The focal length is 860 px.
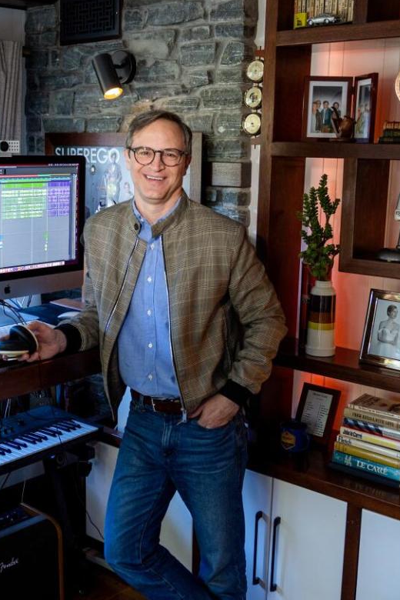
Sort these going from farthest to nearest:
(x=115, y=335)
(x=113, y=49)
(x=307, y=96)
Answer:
(x=113, y=49) → (x=307, y=96) → (x=115, y=335)

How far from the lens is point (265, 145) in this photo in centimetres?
285

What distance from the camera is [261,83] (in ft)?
9.98

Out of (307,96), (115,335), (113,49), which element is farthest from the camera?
(113,49)

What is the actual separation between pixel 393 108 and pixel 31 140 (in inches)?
71.1

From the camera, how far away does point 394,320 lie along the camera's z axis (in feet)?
9.00

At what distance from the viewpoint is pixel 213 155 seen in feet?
10.3

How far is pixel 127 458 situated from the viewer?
2581 mm

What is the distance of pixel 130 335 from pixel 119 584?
4.06 feet

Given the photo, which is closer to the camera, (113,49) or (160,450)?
(160,450)

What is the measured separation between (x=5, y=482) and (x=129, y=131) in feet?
5.74

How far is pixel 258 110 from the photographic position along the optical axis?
9.97 feet

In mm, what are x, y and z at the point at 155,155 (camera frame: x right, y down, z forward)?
(-121, -394, 2345)

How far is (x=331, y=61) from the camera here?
2.95m

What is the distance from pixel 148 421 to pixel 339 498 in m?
0.63

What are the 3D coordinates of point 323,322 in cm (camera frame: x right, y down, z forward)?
(40, 7, 283)

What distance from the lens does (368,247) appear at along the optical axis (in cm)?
280

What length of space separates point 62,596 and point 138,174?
5.09 feet

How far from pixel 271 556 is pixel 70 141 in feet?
6.36

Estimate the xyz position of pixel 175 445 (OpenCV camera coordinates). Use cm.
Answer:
(-7, 42, 248)

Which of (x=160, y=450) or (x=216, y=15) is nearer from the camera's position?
(x=160, y=450)

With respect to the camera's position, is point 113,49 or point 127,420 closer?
point 127,420

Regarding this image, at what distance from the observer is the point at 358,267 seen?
270cm
